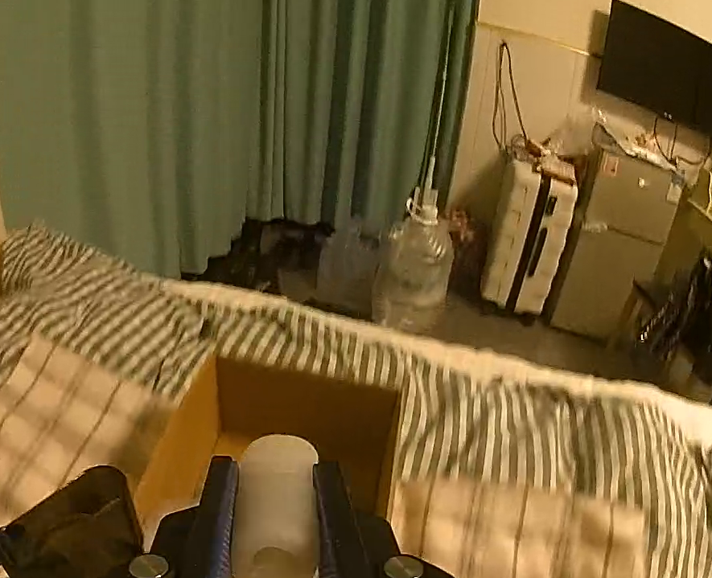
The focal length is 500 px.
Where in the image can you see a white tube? 274,513
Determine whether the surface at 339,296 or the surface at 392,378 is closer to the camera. the surface at 392,378
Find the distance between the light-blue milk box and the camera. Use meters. not in frame
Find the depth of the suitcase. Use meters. 1.901 metres
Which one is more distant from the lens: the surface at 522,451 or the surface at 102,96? the surface at 102,96
